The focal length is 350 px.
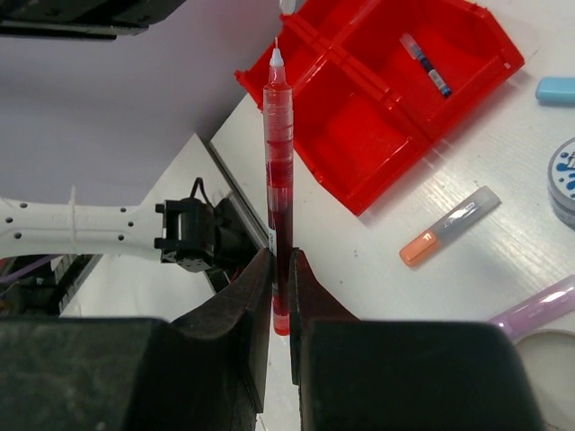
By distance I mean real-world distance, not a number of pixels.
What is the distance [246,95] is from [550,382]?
1.974 feet

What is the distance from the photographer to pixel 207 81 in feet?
2.165

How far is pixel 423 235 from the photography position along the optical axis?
0.385 meters

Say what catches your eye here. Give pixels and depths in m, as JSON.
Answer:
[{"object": "teal pen", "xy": [427, 63], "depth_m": 0.443}, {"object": "red tray", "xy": [359, 135], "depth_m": 0.486}, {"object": "red pen", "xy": [277, 171], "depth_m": 0.124}]

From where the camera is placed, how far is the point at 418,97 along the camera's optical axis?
446mm

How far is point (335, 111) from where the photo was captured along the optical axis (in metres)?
0.516

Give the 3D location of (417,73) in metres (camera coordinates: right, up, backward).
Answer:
(0.158, 0.182, -0.456)

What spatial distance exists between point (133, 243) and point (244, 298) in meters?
0.375

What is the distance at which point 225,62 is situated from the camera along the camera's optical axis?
0.654 meters

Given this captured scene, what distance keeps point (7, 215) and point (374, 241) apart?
1.343ft

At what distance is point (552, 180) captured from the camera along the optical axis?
0.928 feet

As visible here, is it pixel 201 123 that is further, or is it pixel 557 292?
pixel 201 123

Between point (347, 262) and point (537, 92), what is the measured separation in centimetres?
27.6

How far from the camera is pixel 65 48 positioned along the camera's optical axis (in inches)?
20.51

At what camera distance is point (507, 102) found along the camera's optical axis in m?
0.385

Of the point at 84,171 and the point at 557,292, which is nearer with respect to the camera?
the point at 557,292

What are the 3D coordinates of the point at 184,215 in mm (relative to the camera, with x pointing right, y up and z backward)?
(-141, -4, -450)

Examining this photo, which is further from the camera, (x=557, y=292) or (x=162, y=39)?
(x=162, y=39)
